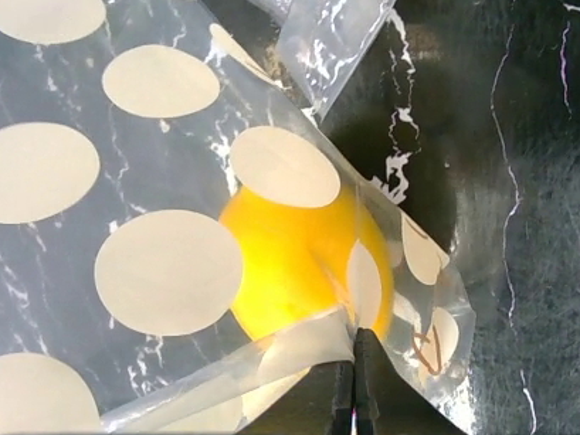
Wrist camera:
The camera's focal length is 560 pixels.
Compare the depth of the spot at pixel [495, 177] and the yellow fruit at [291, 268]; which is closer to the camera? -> The yellow fruit at [291, 268].
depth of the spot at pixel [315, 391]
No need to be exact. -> 0.10m.
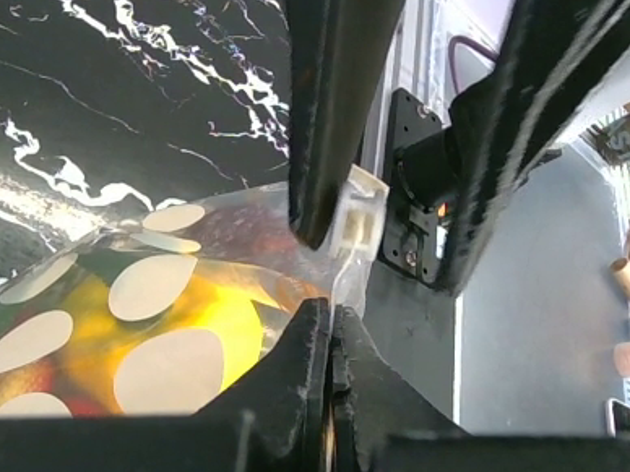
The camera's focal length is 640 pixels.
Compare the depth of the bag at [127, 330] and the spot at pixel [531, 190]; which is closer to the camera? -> The bag at [127, 330].
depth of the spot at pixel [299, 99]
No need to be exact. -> 0.11m.
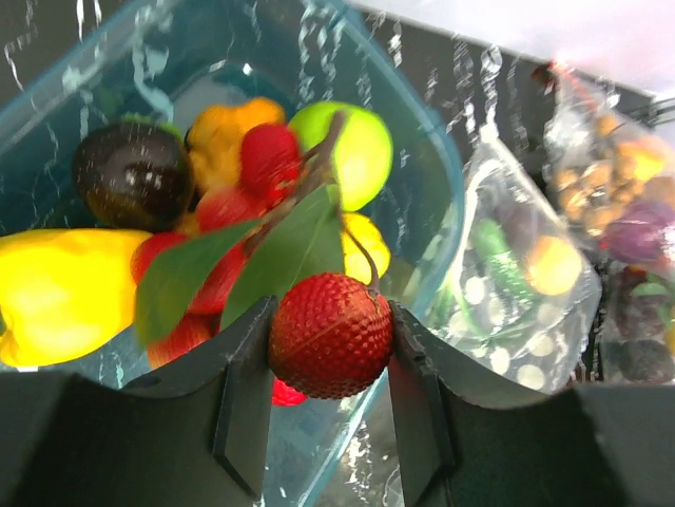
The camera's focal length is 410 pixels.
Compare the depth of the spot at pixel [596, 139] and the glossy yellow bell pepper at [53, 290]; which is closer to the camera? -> The glossy yellow bell pepper at [53, 290].
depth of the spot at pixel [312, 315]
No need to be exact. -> 0.12m.
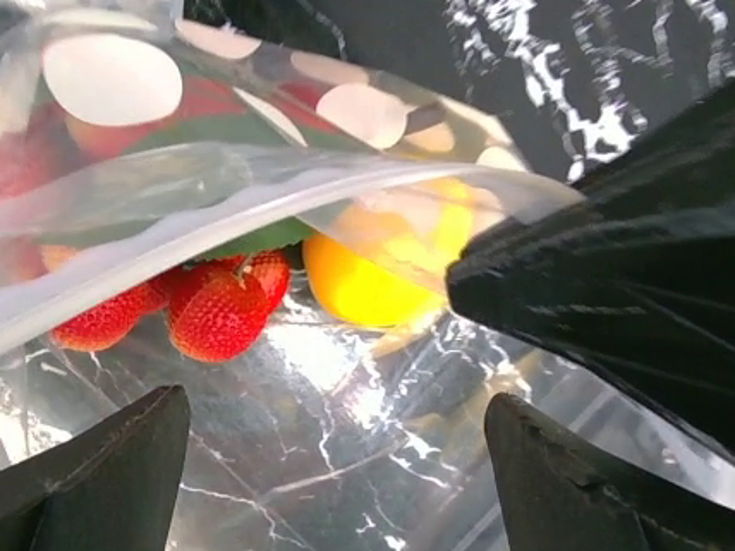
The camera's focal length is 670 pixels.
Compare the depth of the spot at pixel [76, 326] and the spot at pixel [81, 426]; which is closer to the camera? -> The spot at pixel [76, 326].
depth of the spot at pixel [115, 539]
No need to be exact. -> 0.10m.
